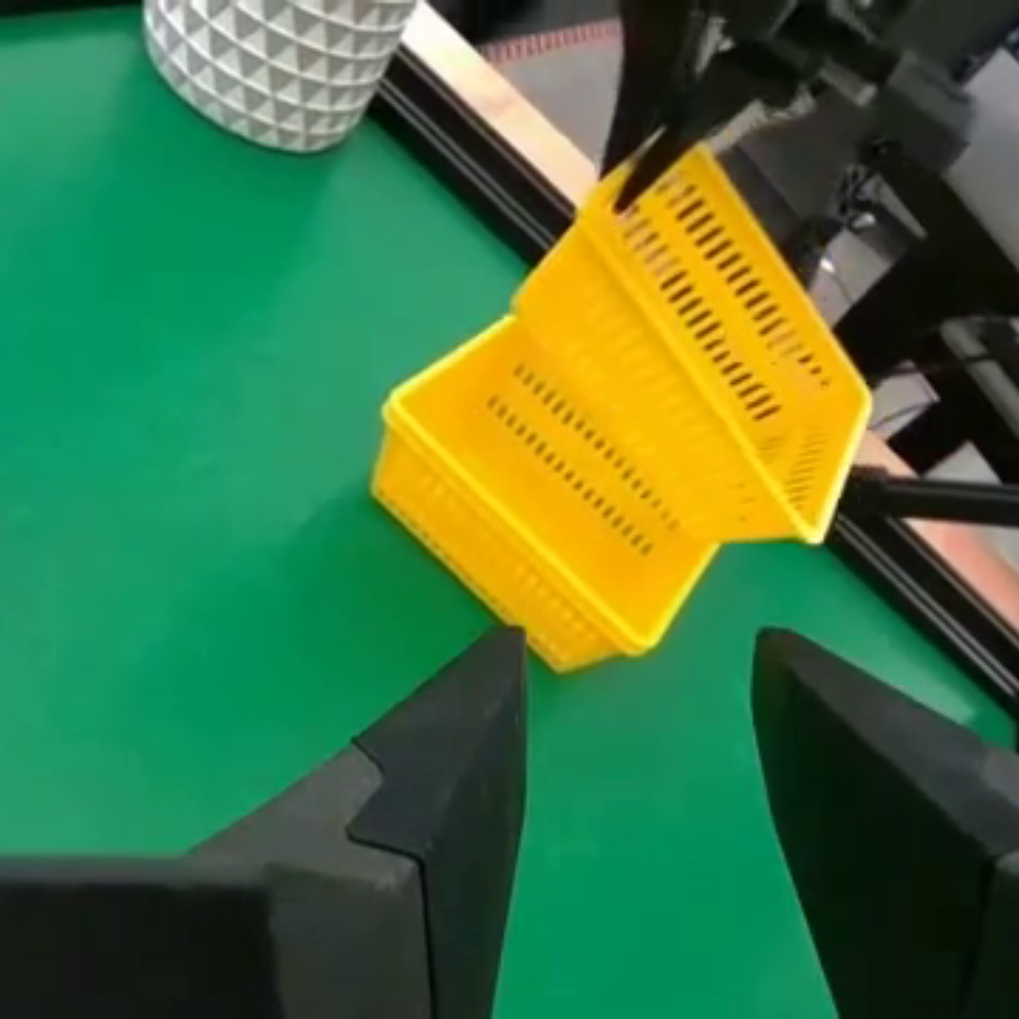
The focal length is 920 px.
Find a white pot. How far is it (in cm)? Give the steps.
Location: (273, 60)
Endpoints: (159, 76), (380, 76)
Apparent size = 380 − 159 = 221 px
Physical size ≈ 12.2 cm
Depth = focal length × physical size / apparent size = 920 × 12.2 / 221 = 50.8 cm
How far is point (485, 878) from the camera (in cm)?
8.1
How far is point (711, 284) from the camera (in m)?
0.408
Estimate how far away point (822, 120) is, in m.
0.509
